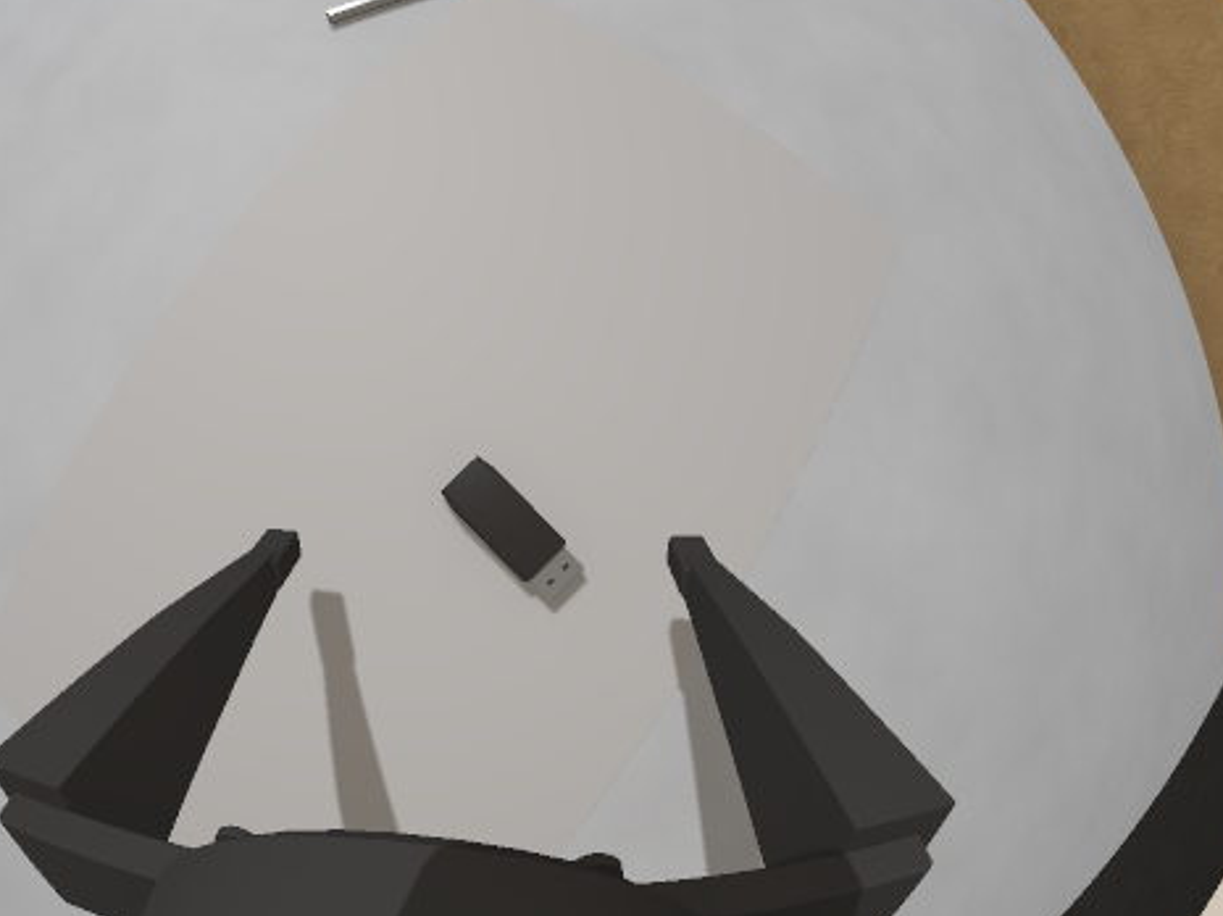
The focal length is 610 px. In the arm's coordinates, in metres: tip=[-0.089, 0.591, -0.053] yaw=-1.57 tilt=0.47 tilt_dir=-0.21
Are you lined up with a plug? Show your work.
Plug: at (511, 527)
Where the gripper would land: (476, 545)
Gap right in the image ≈ 0.010 m
Gap up in the image ≈ 0.005 m
Image right, in the arm's axes = (cos(yaw), sin(yaw)) = (cos(-1.57), sin(-1.57)) = (0.001, -1.000)
Image up, in the arm's axes = (-sin(yaw), cos(yaw)) = (1.000, 0.001)
Move = gap right × image right + gap up × image up = 0.010 × (0.001, -1.000) + 0.005 × (1.000, 0.001) = (0.005, -0.010) m
Target = tip + move = (-0.089, 0.591) + (0.005, -0.010) = (-0.084, 0.581) m
Length of the move = √(0.005² + (-0.010)²) = 0.011 m
Lined up (within 0.02 m)? 0.011 < 0.02, so yes
